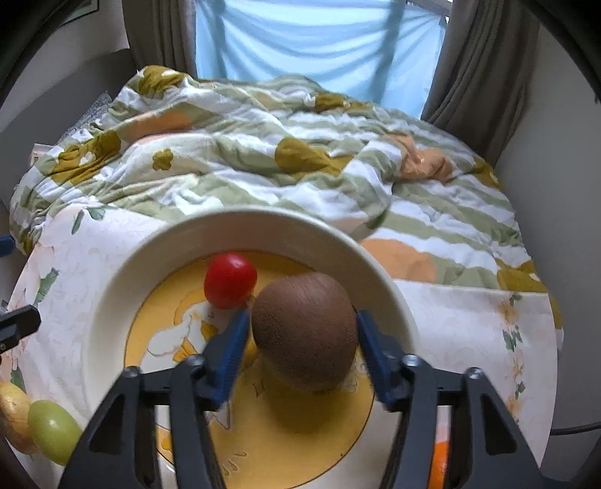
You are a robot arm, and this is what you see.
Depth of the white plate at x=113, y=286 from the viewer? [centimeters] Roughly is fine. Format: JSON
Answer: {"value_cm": 11}
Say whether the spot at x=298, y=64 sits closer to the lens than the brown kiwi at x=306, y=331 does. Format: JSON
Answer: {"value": false}
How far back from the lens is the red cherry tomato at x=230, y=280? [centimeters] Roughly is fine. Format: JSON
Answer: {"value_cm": 13}
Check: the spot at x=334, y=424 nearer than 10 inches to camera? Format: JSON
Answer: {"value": true}
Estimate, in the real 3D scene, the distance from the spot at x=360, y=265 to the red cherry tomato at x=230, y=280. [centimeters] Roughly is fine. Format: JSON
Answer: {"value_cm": 8}
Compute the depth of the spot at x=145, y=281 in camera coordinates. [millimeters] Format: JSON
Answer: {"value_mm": 132}
